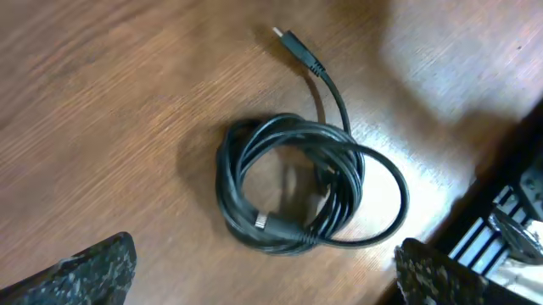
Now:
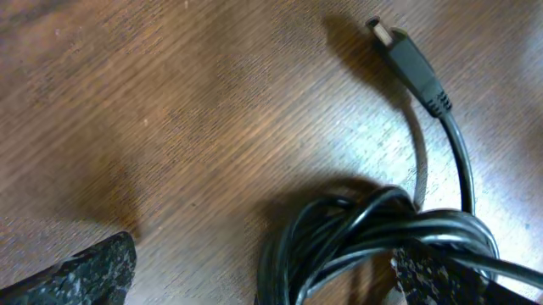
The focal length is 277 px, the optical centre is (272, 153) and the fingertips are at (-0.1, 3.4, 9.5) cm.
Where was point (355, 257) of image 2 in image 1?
[269, 141]
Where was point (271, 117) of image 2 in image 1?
[225, 75]
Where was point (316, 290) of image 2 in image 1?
[250, 169]
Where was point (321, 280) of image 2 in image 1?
[251, 159]
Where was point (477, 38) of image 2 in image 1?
[348, 36]
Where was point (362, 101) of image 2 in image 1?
[277, 70]
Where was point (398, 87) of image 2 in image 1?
[298, 63]
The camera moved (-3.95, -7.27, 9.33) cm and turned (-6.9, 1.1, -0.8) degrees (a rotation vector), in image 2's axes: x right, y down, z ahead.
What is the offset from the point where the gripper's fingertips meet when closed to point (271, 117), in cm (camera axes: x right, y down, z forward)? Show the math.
Same point in image 1: (225, 75)
Lens distortion: small
With the camera's turn undone = (225, 75) rotated by (6.9, -1.1, 0.8) degrees = (219, 36)
Parallax in y = 36 − 117 = -81 px
Pixels from centre = 36 − 153 = -117 px
Depth = (focal length × move down − pixels from centre × move ahead) ÷ parallax = (277 × (-7.27) − (-117) × 9.33) ÷ (-81) = (-2013.79 − (-1091.61)) ÷ (-81) = -922.18 ÷ (-81) = 11.4 cm
Right of the camera = (x − centre x) × depth ÷ focal length = (271 − 272) × 11.4 ÷ 277 = 0.0 cm
Down from the camera = (y − centre y) × depth ÷ focal length = (117 − 153) × 11.4 ÷ 277 = -1.5 cm
Offset = (right, down, depth) − fingertips = (0.0, -1.5, 11.4) − (-0.1, 3.4, 9.5) = (0.1, -4.9, 1.9) cm
Between the fingers? no
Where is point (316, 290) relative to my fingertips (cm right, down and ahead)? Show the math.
Same point in image 1: (250, 169)
Lens distortion: small
With the camera's turn undone = (250, 169) rotated by (6.9, -1.1, 0.8) degrees = (245, 135)
Parallax in y = 135 − 290 = -155 px
Pixels from centre = 135 − 153 = -18 px
Depth = (focal length × move down − pixels from centre × move ahead) ÷ parallax = (277 × (-7.27) − (-18) × 9.33) ÷ (-155) = (-2013.79 − (-167.94)) ÷ (-155) = -1845.85 ÷ (-155) = 11.9 cm
Right of the camera = (x − centre x) × depth ÷ focal length = (316 − 272) × 11.9 ÷ 277 = 1.9 cm
Down from the camera = (y − centre y) × depth ÷ focal length = (290 − 153) × 11.9 ÷ 277 = 5.9 cm
Offset = (right, down, depth) − fingertips = (1.9, 5.9, 11.9) − (-0.1, 3.4, 9.5) = (2.0, 2.5, 2.4) cm
Between the fingers? no
